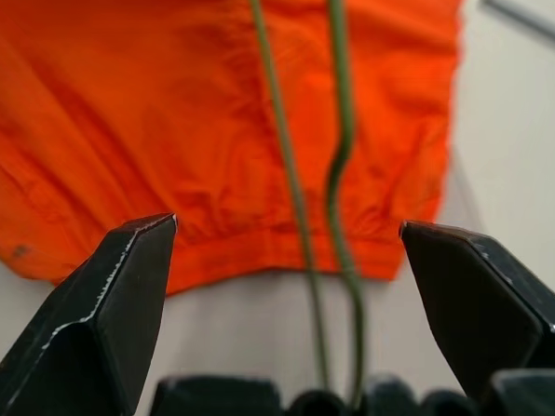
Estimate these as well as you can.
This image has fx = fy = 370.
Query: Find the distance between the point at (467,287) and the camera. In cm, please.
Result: 7.3
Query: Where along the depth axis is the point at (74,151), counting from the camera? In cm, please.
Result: 20.7
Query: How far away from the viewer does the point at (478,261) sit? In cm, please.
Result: 7.0
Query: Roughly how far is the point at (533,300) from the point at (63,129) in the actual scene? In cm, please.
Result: 22.9
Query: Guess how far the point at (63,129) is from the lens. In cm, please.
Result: 20.8
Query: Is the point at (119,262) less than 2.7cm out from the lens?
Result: nope
